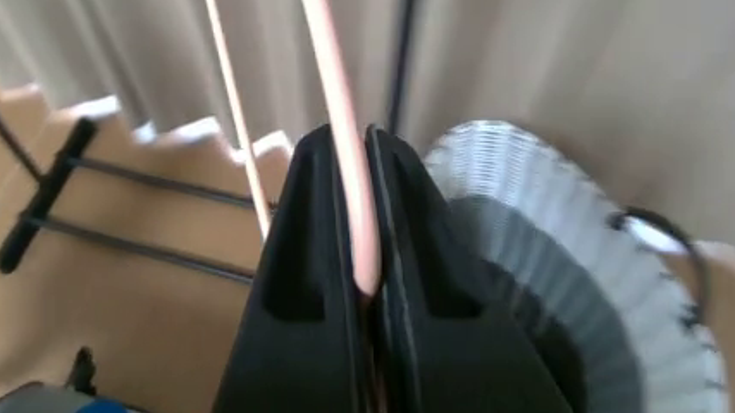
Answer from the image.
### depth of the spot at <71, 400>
The spot at <71, 400> lies at roughly 73.9 cm from the camera.

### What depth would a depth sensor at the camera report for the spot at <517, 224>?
Seen from the camera, the spot at <517, 224> lies at a depth of 88.8 cm.

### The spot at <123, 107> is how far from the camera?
The camera is separated from the spot at <123, 107> by 117.5 cm.

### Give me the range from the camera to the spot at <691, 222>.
In this image, the depth of the spot at <691, 222> is roughly 128.1 cm.

